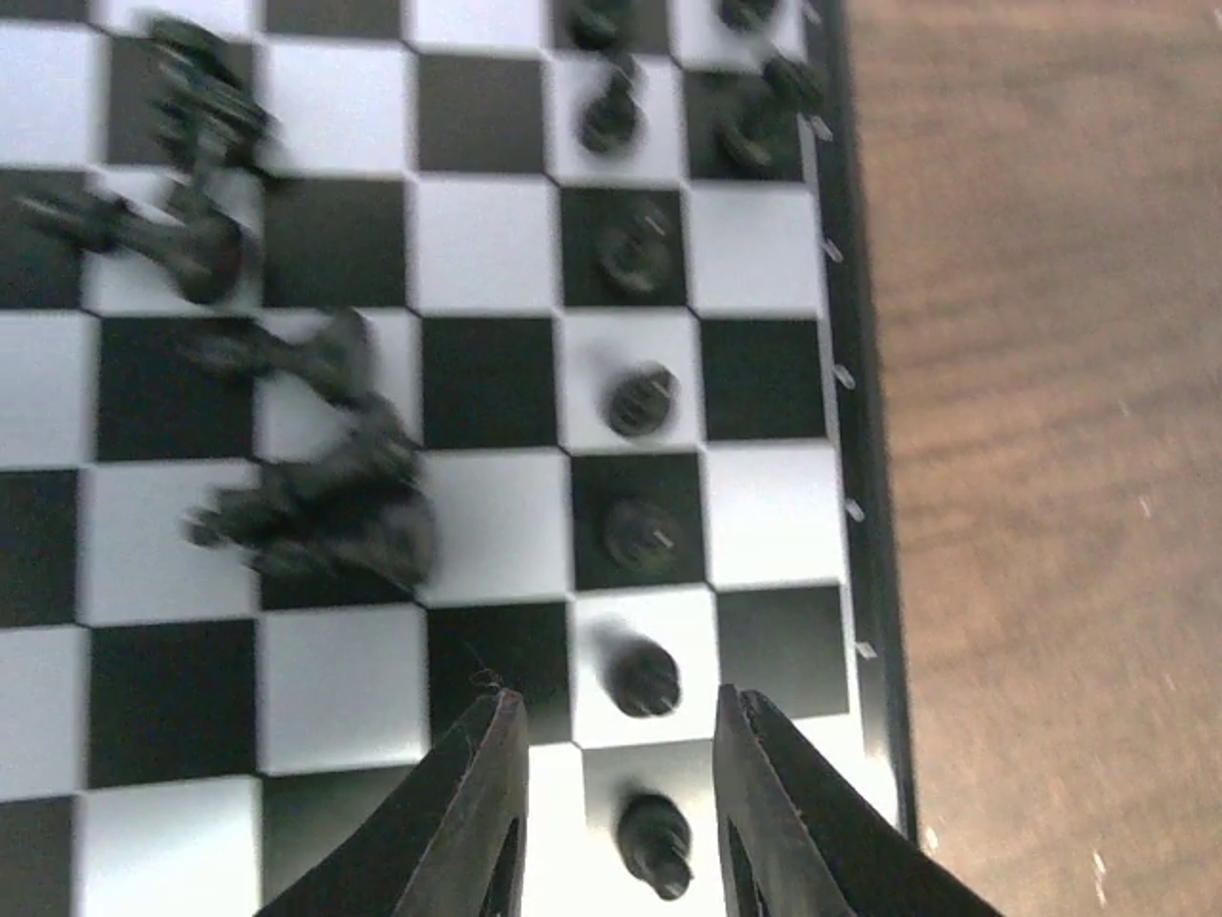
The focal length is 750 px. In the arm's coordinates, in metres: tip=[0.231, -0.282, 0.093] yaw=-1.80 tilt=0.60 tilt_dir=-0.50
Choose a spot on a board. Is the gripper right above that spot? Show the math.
Board: at (205, 721)
Spot straight below the gripper: (568, 670)
Error right in the image ≈ -0.072 m
Error up in the image ≈ -0.008 m
Image right, in the arm's axes = (cos(yaw), sin(yaw)) = (cos(-1.80), sin(-1.80)) = (-0.227, -0.974)
Image up, in the arm's axes = (-sin(yaw), cos(yaw)) = (0.974, -0.227)
Move = error right * image right + error up * image up = -0.072 * (-0.227, -0.974) + (-0.008) * (0.974, -0.227) = (0.009, 0.072) m
New position = tip + move = (0.231, -0.282) + (0.009, 0.072) = (0.240, -0.210) m
Length of the move = sqrt(0.009^2 + 0.072^2) = 0.073 m
Lined up (within 0.02 m)? 0.073 >= 0.02, so no
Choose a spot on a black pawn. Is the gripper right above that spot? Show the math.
Black pawn: at (652, 831)
Spot straight below the gripper: (568, 670)
Error right in the image ≈ 0.017 m
Error up in the image ≈ -0.033 m
Image right, in the arm's axes = (cos(yaw), sin(yaw)) = (cos(-1.80), sin(-1.80)) = (-0.227, -0.974)
Image up, in the arm's axes = (-sin(yaw), cos(yaw)) = (0.974, -0.227)
Move = error right * image right + error up * image up = 0.017 * (-0.227, -0.974) + (-0.033) * (0.974, -0.227) = (-0.036, -0.009) m
New position = tip + move = (0.231, -0.282) + (-0.036, -0.009) = (0.195, -0.291) m
Length of the move = sqrt((-0.036)^2 + (-0.009)^2) = 0.037 m
Lined up (within 0.02 m)? 0.037 >= 0.02, so no
